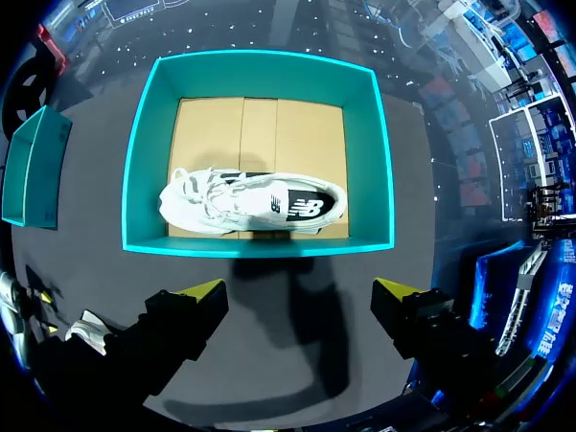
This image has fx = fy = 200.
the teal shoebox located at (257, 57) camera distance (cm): 24.5
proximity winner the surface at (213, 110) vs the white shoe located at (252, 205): white shoe located at (252, 205)
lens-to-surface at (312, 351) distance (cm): 37.7
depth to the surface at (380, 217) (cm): 28.3
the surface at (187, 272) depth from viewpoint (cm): 34.2
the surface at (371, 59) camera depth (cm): 44.8
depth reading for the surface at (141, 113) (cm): 20.7
